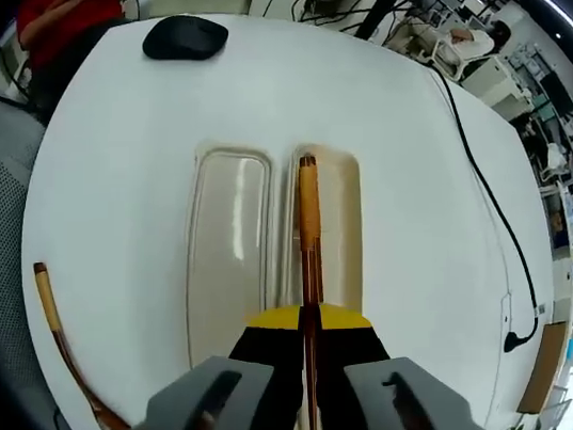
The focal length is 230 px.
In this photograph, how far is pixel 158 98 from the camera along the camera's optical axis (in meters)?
0.159

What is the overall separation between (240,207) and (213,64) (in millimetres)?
155

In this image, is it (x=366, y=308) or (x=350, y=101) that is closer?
(x=366, y=308)

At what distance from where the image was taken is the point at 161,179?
0.145m

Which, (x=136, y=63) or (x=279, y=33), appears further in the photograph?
(x=279, y=33)

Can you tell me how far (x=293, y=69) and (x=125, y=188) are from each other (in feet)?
0.652

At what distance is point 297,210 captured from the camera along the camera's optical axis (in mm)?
158

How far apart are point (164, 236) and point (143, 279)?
0.110ft

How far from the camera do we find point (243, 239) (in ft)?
0.487

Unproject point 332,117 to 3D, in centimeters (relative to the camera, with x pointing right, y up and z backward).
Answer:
(4.3, 9.3, -19.8)

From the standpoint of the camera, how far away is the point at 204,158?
15.6 cm

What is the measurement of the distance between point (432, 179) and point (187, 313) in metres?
0.265

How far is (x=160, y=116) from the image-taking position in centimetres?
15.6

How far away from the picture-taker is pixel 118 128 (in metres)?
0.144

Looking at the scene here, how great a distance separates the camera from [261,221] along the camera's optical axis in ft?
0.507

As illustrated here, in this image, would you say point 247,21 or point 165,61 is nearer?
point 165,61

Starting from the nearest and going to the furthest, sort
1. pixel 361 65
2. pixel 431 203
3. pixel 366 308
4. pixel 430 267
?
1. pixel 366 308
2. pixel 430 267
3. pixel 431 203
4. pixel 361 65

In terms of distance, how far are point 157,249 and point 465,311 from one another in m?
0.305

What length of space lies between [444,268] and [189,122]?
0.275 meters

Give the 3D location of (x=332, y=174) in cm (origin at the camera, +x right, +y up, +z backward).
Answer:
(3.4, 3.0, -16.4)

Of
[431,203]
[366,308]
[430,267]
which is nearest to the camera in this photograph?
[366,308]

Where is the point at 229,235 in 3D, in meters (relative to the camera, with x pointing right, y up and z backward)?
(-0.038, -0.014, -0.147)

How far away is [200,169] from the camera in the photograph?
153 millimetres
